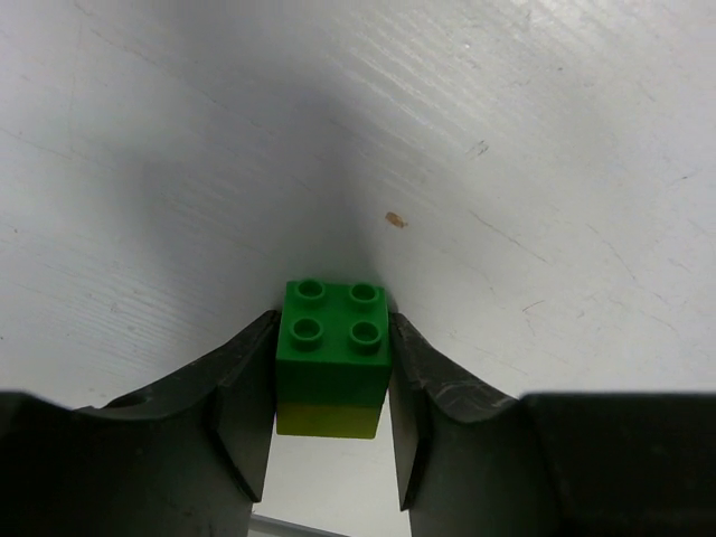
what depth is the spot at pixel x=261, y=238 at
Approximately 12.8cm.
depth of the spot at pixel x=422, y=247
About 13.0cm.
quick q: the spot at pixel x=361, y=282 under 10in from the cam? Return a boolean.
true
